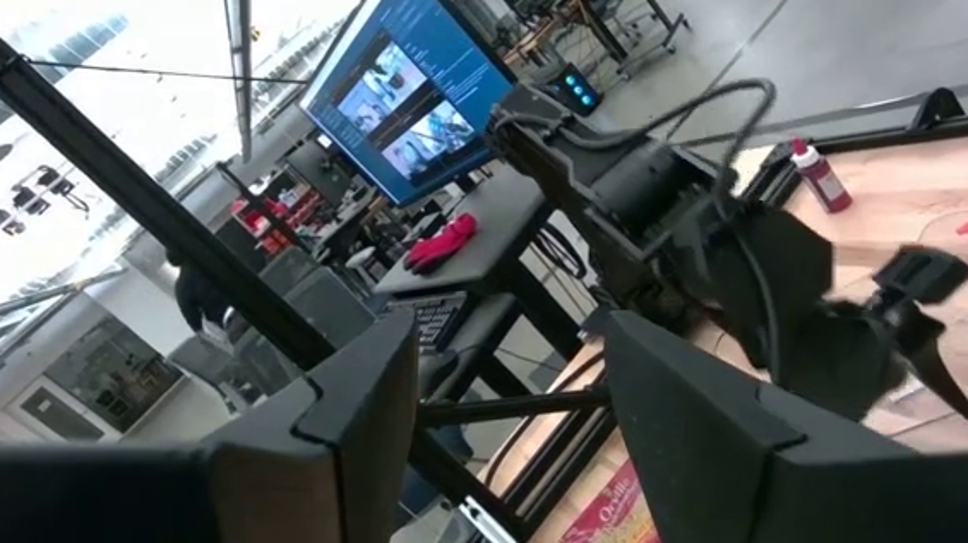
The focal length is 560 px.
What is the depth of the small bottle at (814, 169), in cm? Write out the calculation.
Physical size ≈ 11.6 cm
Edges: (794, 139), (842, 210)
Apparent size = √((842 - 794)² + (210 - 139)²) = 86 px
Distance from the camera = focal length · physical size / apparent size = 560 · 11.6 / 86 = 75.5 cm
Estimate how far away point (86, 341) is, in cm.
431.7
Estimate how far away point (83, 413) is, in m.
4.330
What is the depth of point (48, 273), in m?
3.998
